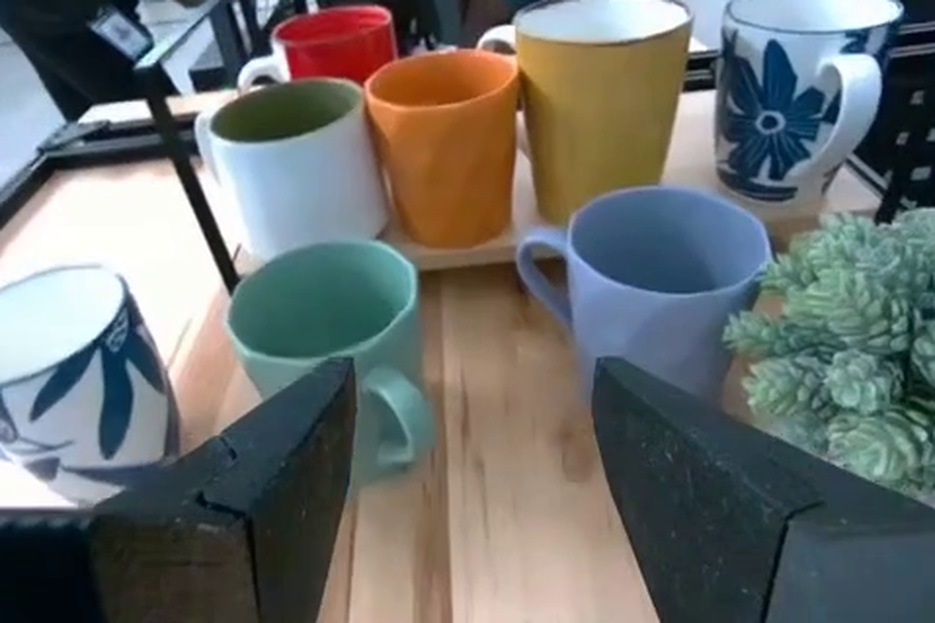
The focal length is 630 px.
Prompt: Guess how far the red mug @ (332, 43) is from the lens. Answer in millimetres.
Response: 443

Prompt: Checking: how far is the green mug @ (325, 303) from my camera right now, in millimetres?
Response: 331

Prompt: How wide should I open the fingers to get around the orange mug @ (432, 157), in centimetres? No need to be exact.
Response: 8

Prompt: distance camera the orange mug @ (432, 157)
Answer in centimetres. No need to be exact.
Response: 35

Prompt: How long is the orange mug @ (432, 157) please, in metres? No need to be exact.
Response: 0.12

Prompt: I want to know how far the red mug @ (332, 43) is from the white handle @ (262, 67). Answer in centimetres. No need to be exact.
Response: 5

